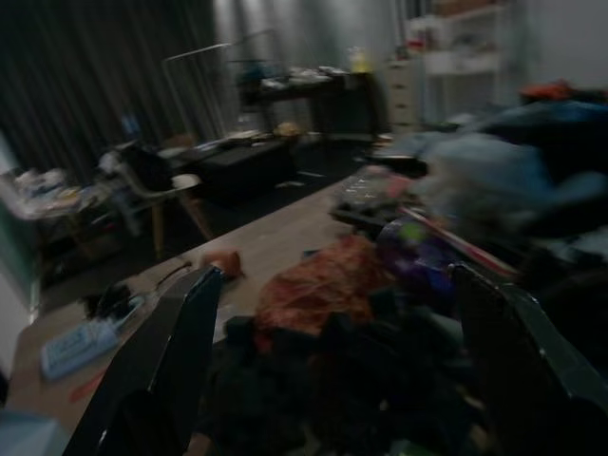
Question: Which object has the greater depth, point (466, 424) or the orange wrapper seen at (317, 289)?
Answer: The orange wrapper seen at (317, 289).

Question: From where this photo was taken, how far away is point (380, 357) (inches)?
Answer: 10.4 inches.

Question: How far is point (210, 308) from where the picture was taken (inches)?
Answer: 3.9 inches.

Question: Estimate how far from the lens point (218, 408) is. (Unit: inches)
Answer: 11.1 inches.

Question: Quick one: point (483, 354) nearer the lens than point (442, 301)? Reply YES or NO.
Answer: YES.

